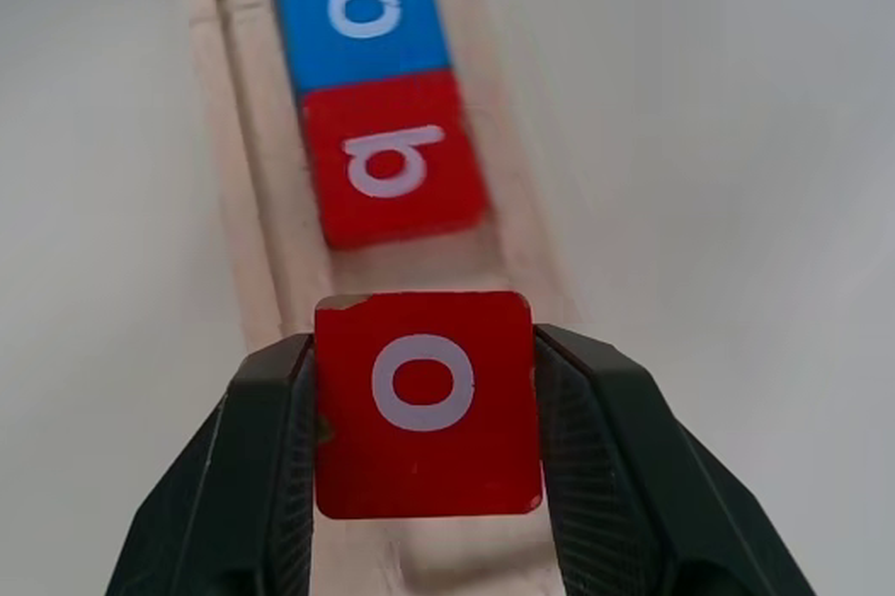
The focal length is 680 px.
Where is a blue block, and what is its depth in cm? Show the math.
Pixel: (356, 5)
Edge pixels: (282, 27), (433, 0)
Size in the image = √((433 − 282)² + (27 − 0)²) = 153 px
Physical size ≈ 2.9 cm
Depth = focal length × physical size / size in the image = 680 × 2.9 / 153 = 12.9 cm
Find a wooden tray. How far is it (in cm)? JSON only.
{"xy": [390, 578], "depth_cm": 10.9}
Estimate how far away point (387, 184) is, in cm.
11.8
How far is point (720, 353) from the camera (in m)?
0.132
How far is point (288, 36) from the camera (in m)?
0.125
